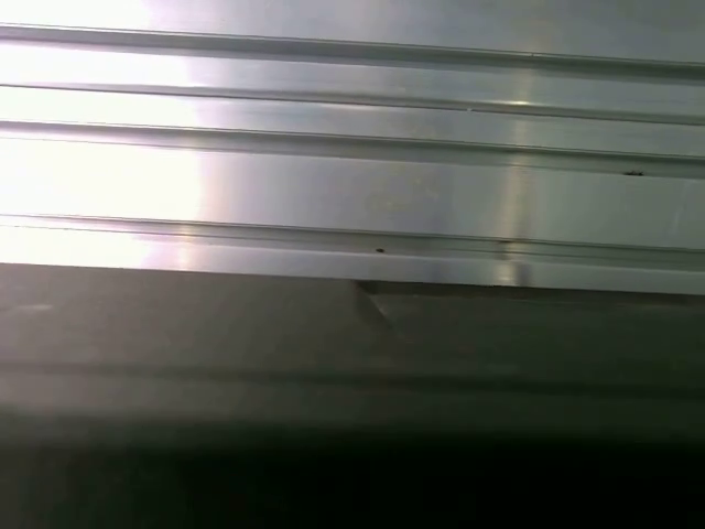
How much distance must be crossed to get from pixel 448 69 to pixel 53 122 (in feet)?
0.56

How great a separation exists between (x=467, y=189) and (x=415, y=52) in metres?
0.06

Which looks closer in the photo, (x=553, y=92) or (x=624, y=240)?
(x=553, y=92)

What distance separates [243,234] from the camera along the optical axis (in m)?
0.21

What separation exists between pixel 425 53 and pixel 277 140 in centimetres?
7.3

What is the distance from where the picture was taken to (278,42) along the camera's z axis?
181 mm

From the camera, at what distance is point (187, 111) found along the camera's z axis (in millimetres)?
186

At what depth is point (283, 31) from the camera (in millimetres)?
181

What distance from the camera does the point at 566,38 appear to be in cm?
18.0

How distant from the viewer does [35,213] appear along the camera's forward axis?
0.641ft

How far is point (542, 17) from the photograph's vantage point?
180mm

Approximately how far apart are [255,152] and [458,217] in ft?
0.32

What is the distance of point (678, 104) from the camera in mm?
182

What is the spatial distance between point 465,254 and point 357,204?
0.06 metres

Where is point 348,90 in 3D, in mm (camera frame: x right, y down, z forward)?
(-1, -75, 183)

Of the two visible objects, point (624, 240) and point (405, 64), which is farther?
point (624, 240)

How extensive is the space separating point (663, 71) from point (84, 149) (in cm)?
25.0

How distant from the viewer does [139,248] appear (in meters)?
0.21

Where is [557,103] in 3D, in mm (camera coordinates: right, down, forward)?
(87, -70, 182)

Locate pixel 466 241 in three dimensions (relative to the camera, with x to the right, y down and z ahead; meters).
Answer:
(0.055, -0.013, 0.207)
